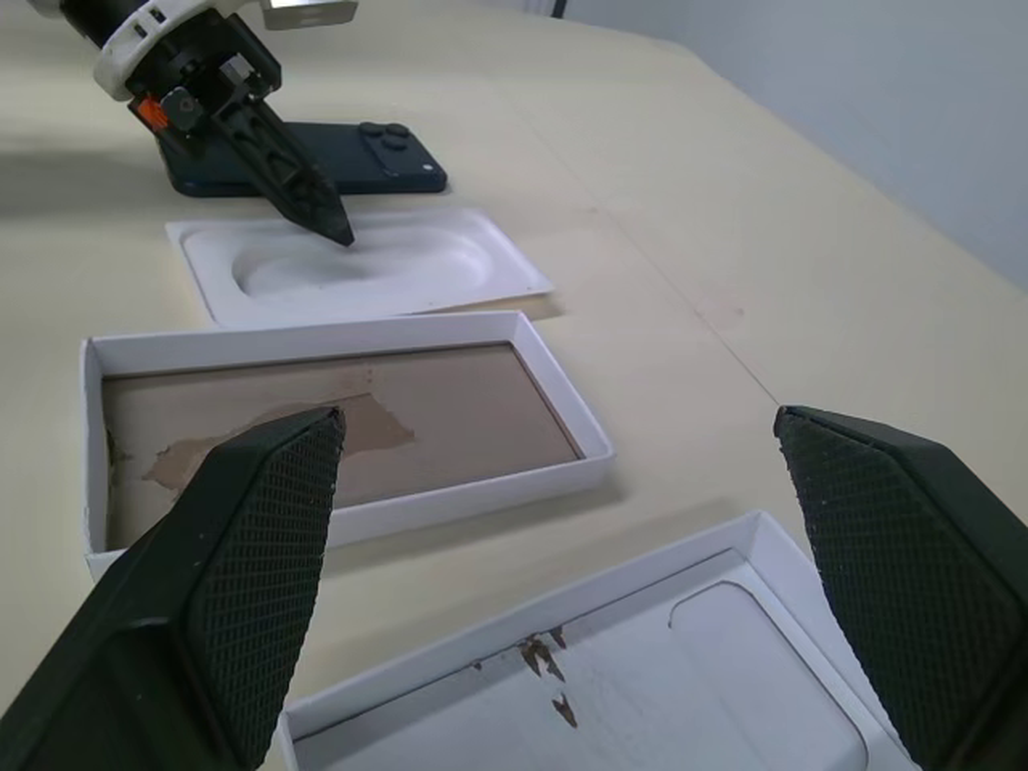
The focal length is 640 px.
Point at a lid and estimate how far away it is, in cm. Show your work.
Pixel: (415, 261)
Opposite edges: (193, 276), (526, 257)
Apparent size = sqrt((526 - 193)^2 + (276 - 257)^2) = 334 px
True size ≈ 16.7 cm
Distance from the camera = focal length * true size / apparent size = 640 * 16.7 / 334 = 32.0 cm
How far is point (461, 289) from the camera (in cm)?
31.9
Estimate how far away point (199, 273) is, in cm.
28.7
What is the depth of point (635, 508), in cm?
23.7
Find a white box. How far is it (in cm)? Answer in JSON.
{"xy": [140, 354], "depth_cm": 23.4}
